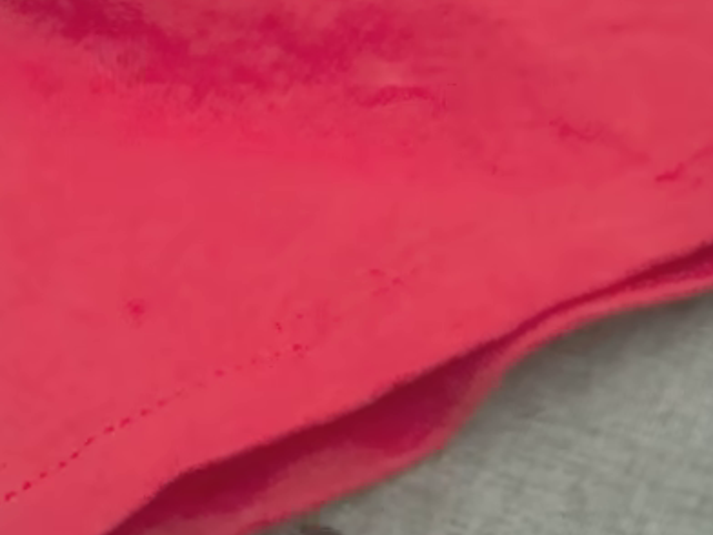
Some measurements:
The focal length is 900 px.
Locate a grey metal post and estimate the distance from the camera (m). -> I can't see the grey metal post here.
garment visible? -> yes
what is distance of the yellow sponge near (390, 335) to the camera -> The camera can't see the yellow sponge from here.
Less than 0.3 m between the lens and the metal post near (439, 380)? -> There isn't a metal post in this view.
